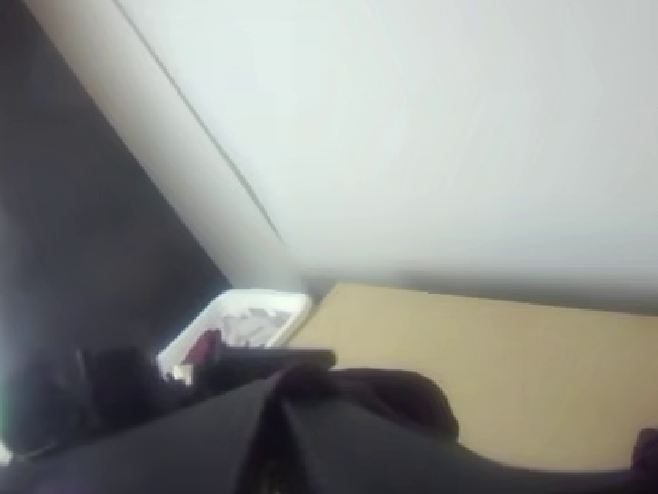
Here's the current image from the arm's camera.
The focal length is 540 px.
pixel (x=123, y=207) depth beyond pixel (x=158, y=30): 0.608 m.
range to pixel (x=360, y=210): 1.066 m.
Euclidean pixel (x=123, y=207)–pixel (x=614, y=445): 1.605 m.
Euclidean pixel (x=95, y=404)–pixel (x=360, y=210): 0.825 m.
